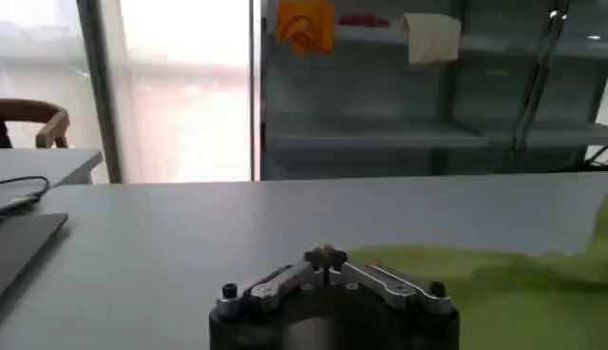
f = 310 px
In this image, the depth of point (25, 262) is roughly 29 cm.
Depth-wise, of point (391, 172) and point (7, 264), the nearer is point (7, 264).
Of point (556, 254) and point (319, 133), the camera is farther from point (319, 133).
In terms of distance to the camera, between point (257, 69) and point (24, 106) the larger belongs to point (24, 106).
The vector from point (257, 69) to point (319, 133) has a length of 31 cm.
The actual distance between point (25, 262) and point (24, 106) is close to 141 cm.
